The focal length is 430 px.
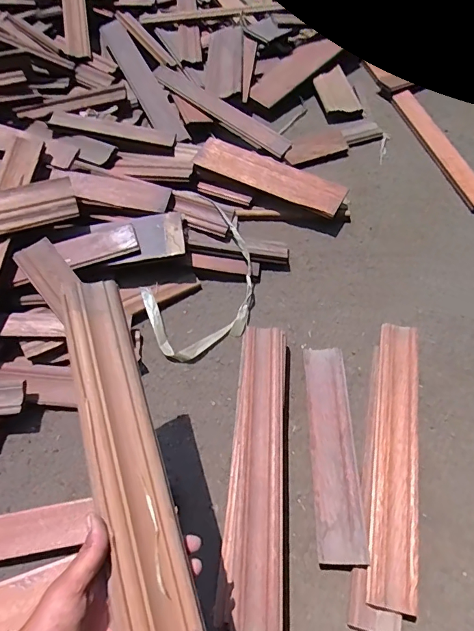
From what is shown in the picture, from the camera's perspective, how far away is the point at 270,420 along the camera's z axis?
60.2cm

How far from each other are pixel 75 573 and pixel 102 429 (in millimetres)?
114

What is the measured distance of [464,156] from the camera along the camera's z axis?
40.47 inches

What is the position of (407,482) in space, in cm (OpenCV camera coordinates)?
(23.2, 22.6, 58.5)

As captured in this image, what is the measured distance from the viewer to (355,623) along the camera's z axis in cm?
51.3

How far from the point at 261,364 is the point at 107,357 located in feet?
0.908

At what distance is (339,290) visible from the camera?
80.1cm

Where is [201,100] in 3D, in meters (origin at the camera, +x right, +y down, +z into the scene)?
(-0.089, -0.538, 1.077)

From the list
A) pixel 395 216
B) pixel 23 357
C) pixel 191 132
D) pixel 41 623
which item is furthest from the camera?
pixel 191 132

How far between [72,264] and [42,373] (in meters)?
0.185

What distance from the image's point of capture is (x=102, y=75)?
1.090m

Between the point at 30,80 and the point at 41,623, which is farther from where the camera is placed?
the point at 30,80

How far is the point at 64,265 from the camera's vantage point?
723 mm

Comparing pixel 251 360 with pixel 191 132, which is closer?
pixel 251 360

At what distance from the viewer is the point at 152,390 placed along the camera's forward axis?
27.29 inches

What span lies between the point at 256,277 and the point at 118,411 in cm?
44.0

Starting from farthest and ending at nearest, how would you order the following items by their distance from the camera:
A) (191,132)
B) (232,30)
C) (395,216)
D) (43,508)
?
(232,30) > (191,132) > (395,216) > (43,508)

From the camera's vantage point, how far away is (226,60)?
45.44 inches

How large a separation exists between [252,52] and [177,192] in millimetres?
617

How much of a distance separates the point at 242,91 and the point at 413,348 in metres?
0.770

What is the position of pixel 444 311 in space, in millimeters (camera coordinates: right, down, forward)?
(378, -7, 785)

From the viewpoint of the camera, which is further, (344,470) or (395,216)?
(395,216)

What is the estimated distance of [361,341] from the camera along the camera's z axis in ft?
2.435
